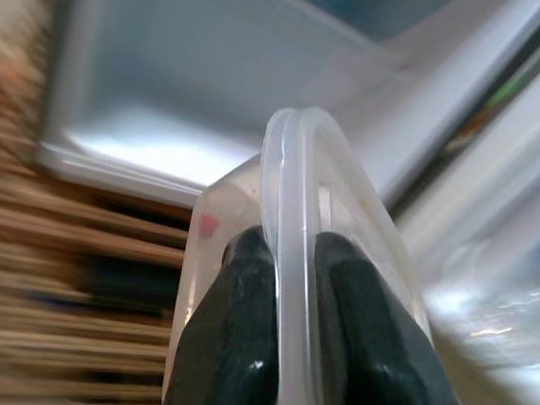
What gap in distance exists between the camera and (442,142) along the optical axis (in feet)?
1.41

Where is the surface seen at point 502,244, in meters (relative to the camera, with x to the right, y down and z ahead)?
(0.226, 0.042, 0.374)

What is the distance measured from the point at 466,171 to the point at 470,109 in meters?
0.07

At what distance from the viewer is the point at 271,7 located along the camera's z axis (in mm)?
486

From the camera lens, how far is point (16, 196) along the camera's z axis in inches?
14.87

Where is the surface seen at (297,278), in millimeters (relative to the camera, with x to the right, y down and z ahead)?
(5, 15, 75)

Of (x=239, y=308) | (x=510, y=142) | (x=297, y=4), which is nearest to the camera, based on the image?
(x=239, y=308)

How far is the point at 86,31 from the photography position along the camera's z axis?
1.137ft

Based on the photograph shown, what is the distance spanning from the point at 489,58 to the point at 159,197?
0.37 metres

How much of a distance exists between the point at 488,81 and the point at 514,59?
2.8 cm

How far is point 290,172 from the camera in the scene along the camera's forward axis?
97mm

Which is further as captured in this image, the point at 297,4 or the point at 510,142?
the point at 297,4

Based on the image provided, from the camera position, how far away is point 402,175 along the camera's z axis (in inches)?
18.74

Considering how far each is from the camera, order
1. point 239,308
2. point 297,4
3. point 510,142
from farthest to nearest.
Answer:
1. point 297,4
2. point 510,142
3. point 239,308

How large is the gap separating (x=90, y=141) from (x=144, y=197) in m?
0.08

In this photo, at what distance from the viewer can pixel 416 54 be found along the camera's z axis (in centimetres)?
48.3

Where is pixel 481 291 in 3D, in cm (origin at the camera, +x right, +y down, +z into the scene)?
(20.9, 8.8, 37.9)

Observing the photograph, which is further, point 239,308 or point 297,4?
point 297,4

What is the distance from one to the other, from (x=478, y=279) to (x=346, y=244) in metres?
0.36

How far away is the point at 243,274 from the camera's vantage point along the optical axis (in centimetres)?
7.0

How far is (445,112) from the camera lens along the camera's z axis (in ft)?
1.41

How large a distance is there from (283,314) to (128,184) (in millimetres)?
380

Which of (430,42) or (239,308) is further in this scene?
(430,42)
